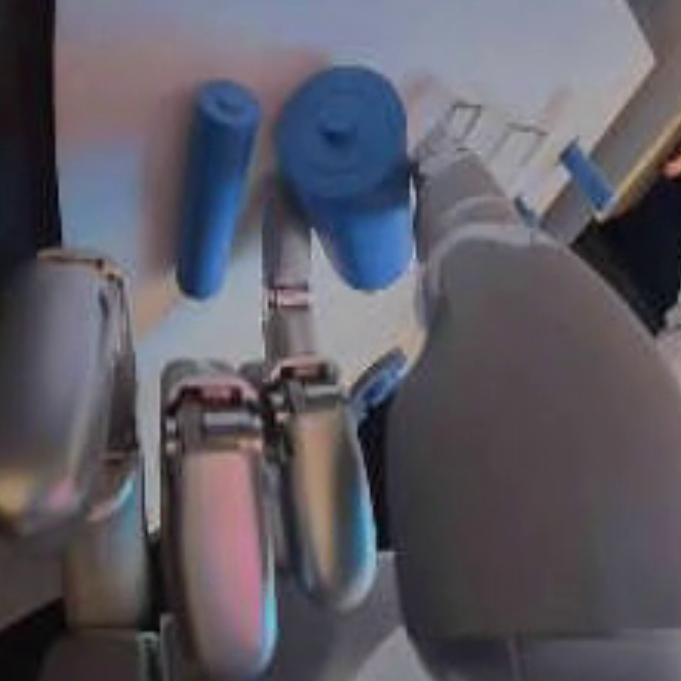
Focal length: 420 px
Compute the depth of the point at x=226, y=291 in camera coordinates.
About 0.146 metres.
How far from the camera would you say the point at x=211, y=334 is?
About 0.161 metres.
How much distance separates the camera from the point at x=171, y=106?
About 0.084 metres.
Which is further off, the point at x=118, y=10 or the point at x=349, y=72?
The point at x=349, y=72.
